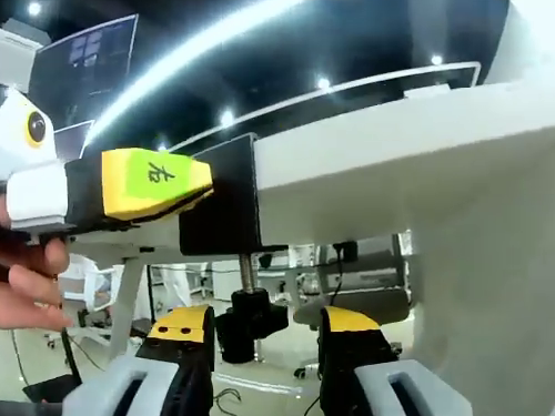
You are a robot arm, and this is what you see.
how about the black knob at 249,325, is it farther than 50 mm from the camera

yep

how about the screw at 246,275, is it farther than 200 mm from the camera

nope

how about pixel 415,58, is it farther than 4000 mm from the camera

nope

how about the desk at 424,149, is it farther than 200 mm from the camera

nope

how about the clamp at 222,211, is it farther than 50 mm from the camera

yep

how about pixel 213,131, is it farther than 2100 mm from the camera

yep

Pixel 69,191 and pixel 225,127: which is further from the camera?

pixel 225,127

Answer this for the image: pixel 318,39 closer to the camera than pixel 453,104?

nope

